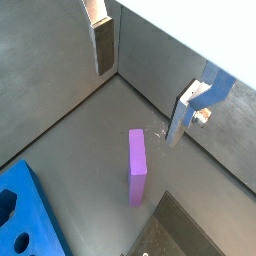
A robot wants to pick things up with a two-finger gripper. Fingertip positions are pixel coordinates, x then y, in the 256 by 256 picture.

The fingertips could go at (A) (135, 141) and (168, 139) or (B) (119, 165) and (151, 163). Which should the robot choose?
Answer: B

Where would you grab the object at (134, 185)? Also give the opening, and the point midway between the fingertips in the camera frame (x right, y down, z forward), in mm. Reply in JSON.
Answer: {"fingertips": [[121, 164], [150, 164]], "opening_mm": 43, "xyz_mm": [16, 40, 233]}

